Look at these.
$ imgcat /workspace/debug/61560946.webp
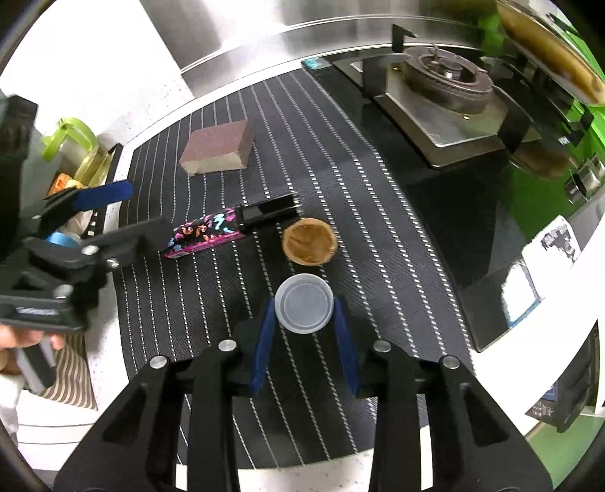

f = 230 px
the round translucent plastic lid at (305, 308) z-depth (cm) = 11.7
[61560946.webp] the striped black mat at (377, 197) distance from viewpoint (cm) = 17.6
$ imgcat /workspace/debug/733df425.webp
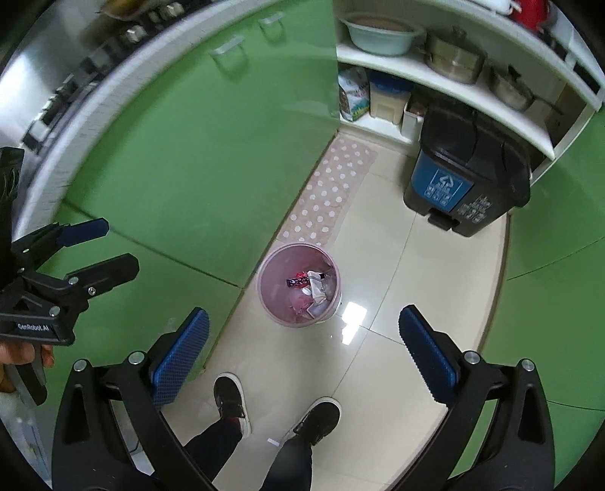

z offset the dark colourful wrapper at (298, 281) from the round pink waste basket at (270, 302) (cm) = 11.1
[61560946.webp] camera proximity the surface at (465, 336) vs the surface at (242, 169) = surface at (465, 336)
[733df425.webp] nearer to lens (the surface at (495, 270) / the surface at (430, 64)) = surface at (430, 64)
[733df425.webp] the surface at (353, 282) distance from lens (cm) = 81.5
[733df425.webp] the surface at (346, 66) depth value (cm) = 75.0
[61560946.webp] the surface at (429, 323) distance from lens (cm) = 13.7
